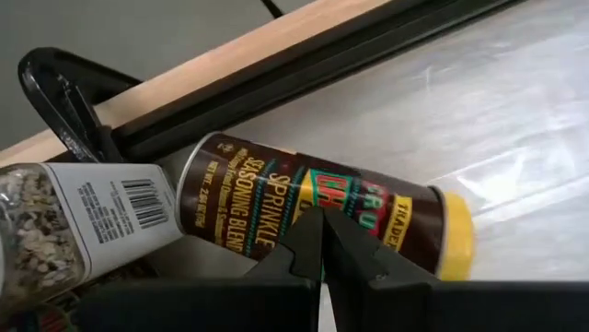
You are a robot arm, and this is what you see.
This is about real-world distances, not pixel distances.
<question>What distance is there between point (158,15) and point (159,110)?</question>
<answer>78.4 cm</answer>
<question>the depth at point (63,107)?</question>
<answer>14.2 cm</answer>
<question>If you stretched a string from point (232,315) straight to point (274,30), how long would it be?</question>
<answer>14.5 cm</answer>
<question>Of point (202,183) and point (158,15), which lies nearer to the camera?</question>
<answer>Point (202,183)</answer>
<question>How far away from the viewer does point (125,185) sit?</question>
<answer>12.8 cm</answer>
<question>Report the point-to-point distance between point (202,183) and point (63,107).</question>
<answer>8.8 cm</answer>
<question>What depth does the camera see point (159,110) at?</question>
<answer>15.7 cm</answer>
